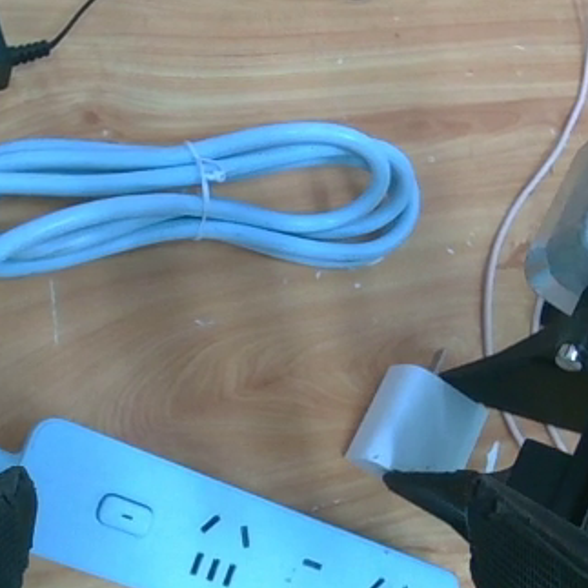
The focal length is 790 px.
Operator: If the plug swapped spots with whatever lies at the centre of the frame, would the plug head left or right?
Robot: left
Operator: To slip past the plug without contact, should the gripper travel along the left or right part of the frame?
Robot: left
